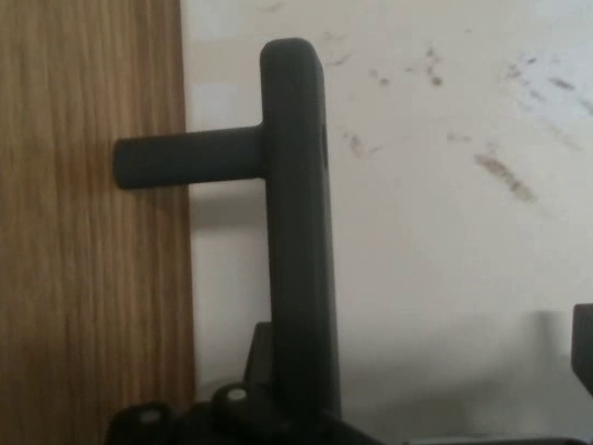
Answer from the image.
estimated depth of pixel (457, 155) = 22.5 cm
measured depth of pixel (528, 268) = 21.7 cm
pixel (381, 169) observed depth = 23.0 cm
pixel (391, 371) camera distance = 22.3 cm
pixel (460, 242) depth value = 22.2 cm
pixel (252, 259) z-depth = 23.5 cm
